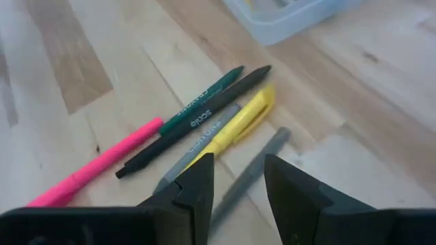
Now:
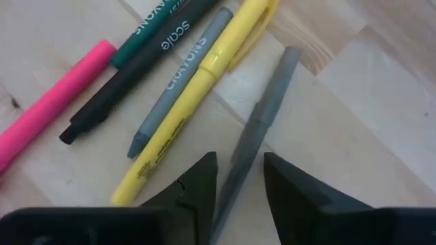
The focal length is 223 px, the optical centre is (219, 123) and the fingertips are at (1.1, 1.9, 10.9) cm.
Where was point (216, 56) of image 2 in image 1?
[224, 134]
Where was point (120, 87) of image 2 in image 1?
[160, 147]
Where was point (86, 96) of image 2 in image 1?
[138, 150]
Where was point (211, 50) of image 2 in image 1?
[222, 129]
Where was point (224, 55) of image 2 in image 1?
[230, 134]
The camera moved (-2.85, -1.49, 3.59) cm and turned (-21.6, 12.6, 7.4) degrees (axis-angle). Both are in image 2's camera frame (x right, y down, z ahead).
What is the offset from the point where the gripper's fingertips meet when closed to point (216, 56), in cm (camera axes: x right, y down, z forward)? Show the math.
Match in image 1: (224, 134)
Lens distortion: small
With the camera's turn undone = (224, 134) rotated by (21.6, -12.6, -7.4) degrees = (168, 49)
Shift in x = 168 - 216 = -48 px
Pixels from centre = 168 - 219 = -51 px
Depth = (focal length × move right - pixels from centre × move ahead) / shift = (223 × (-2.85) - (-51) × 3.59) / (-48) = (-635.55 - (-183.09)) / (-48) = -452.46 / (-48) = 9.4 cm
Right of the camera = (x - centre x) × depth / focal length = (216 - 219) × 9.4 / 223 = -0.1 cm
Down from the camera = (y - centre y) × depth / focal length = (56 - 123) × 9.4 / 223 = -2.8 cm
Offset = (right, down, depth) - fingertips = (-0.1, -2.8, 9.4) - (1.1, 1.9, 10.9) = (-1.2, -4.7, -1.5) cm
Would the fingertips close on that exact spot? no
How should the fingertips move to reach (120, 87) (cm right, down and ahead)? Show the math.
Match in image 1: (160, 147)
Lens distortion: small
With the camera's turn undone = (160, 147) rotated by (21.6, -12.6, -7.4) degrees = (99, 72)
Shift in x = 99 - 120 = -21 px
Pixels from centre = 99 - 219 = -120 px
Depth = (focal length × move right - pixels from centre × move ahead) / shift = (223 × (-2.85) - (-120) × 3.59) / (-21) = (-635.55 - (-430.8)) / (-21) = -204.75 / (-21) = 9.8 cm
Right of the camera = (x - centre x) × depth / focal length = (120 - 219) × 9.8 / 223 = -4.4 cm
Down from the camera = (y - centre y) × depth / focal length = (87 - 123) × 9.8 / 223 = -1.6 cm
Offset = (right, down, depth) - fingertips = (-4.4, -1.6, 9.8) - (1.1, 1.9, 10.9) = (-5.5, -3.5, -1.1) cm
Would the fingertips close on that exact spot? no
